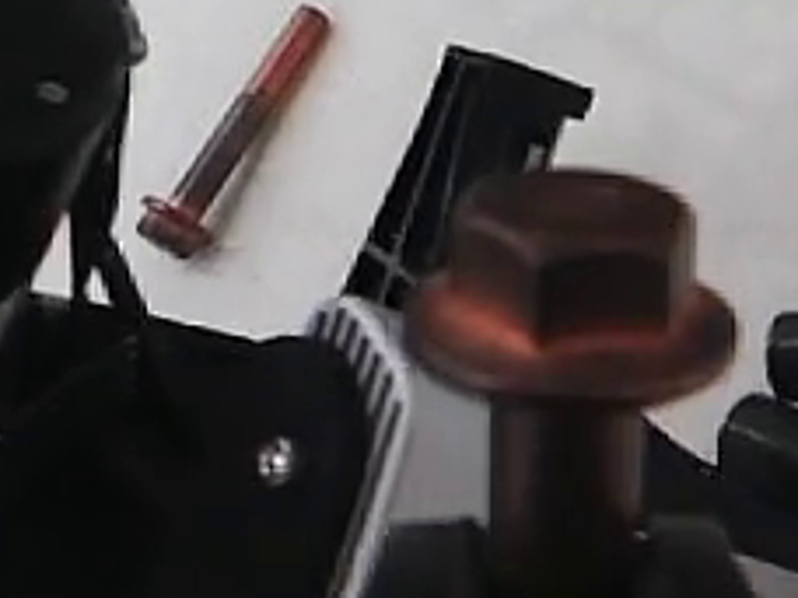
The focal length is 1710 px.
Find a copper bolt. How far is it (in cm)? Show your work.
Location: (173, 218)
Endpoints: (164, 246), (299, 9)
Span in the image = √((299 - 164)² + (246 - 9)²) = 273 px
Actual span ≈ 6.8 cm
Depth = focal length × actual span / span in the image = 1710 × 6.8 / 273 = 42.6 cm
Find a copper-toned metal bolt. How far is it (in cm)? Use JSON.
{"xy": [572, 312], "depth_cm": 8.9}
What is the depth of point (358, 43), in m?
0.427
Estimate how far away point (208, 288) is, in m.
0.415
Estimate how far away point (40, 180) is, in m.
0.176
